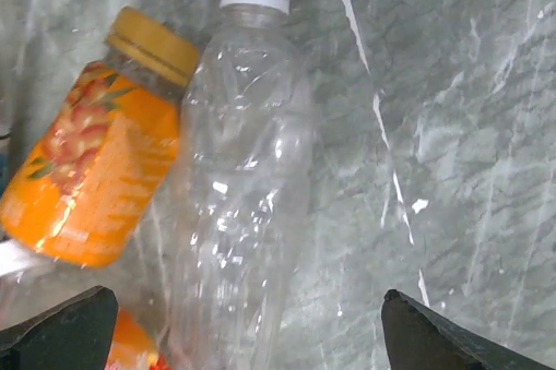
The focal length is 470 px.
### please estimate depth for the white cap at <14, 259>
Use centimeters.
Its depth is about 23.6 cm.

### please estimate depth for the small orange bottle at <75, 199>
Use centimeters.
Its depth is about 20.4 cm.

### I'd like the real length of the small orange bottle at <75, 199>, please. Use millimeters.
It measures roughly 113 mm.

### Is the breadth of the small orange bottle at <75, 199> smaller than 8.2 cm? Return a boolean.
True

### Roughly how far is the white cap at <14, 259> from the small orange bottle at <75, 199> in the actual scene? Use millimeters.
That's roughly 61 mm.

